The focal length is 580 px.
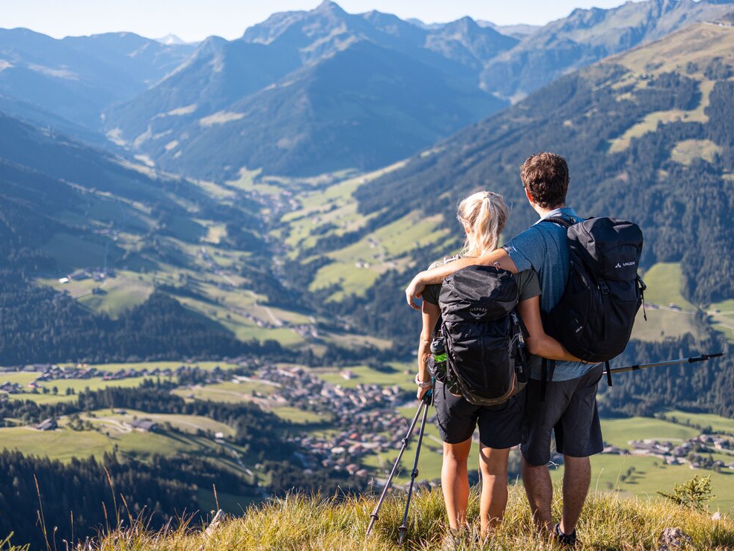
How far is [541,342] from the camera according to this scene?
5071mm

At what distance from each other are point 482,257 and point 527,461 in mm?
2095

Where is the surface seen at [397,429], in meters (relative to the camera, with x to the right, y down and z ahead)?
(4.26, 21.01, 79.09)

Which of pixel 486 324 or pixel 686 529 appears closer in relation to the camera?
pixel 486 324

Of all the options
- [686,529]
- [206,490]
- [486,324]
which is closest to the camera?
[486,324]

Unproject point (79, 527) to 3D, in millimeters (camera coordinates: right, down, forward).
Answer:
(-23826, 20937, 48959)

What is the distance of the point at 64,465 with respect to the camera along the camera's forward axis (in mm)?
57135

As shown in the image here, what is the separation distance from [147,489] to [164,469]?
15.6 ft

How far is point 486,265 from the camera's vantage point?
487 centimetres

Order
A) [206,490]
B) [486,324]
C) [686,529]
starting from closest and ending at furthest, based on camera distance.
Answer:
[486,324]
[686,529]
[206,490]

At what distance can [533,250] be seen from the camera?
16.7 ft

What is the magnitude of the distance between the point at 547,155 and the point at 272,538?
4.32 meters

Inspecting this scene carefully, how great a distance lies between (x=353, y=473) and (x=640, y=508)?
59874 millimetres

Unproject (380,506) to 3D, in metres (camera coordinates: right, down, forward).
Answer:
(0.15, 2.41, 6.04)

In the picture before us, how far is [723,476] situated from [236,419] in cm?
5779

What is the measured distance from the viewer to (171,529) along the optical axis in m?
6.17

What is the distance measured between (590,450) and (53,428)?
74.6 metres

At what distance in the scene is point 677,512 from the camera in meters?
6.33

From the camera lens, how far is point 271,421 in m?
80.3

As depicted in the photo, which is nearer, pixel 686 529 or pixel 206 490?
pixel 686 529

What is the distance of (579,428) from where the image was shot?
215 inches

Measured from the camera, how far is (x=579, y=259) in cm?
509
